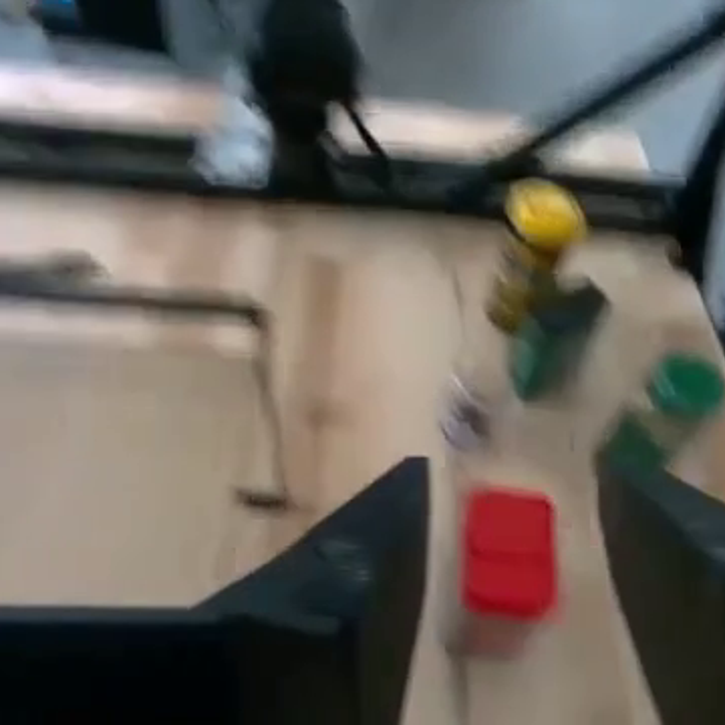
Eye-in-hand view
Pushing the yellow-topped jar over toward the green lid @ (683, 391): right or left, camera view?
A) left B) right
B
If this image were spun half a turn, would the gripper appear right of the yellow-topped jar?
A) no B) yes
B
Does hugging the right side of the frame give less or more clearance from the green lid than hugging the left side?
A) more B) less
B
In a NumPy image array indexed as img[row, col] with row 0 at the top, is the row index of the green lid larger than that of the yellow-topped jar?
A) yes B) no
A
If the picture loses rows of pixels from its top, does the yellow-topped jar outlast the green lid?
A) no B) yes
A
